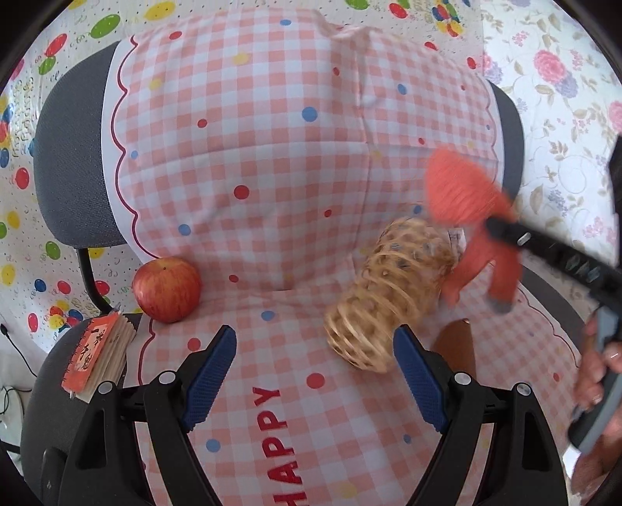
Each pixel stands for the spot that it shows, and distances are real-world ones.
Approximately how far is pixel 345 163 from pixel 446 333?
0.679ft

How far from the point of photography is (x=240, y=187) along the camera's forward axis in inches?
8.41

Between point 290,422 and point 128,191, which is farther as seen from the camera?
point 128,191

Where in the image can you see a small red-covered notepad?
(99, 358)

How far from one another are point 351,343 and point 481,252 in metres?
0.130

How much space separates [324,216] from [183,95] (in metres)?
0.200

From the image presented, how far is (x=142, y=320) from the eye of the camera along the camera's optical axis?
229 mm

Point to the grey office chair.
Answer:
[70,164]

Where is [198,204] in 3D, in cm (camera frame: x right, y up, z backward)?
(-11.5, 6.2, -21.5)

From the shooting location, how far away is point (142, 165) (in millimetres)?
179

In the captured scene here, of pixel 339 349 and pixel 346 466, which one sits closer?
pixel 346 466

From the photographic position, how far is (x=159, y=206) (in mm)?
206

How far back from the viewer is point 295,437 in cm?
14.3

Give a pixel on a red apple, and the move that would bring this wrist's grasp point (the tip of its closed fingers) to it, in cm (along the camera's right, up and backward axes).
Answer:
(168, 288), offset (-14.8, 1.2, -8.2)

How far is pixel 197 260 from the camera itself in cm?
25.9

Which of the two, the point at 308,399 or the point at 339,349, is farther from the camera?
the point at 339,349

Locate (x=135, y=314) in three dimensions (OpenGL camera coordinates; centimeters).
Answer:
(-22.8, -6.2, -24.2)

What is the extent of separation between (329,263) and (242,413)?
8.21 inches

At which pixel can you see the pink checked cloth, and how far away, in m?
[272, 156], 0.203 m

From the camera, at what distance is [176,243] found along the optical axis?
0.238 metres

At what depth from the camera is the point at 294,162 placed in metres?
0.211

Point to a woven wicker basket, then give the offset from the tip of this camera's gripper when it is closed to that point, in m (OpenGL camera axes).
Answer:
(389, 300), offset (0.059, 0.008, -0.047)
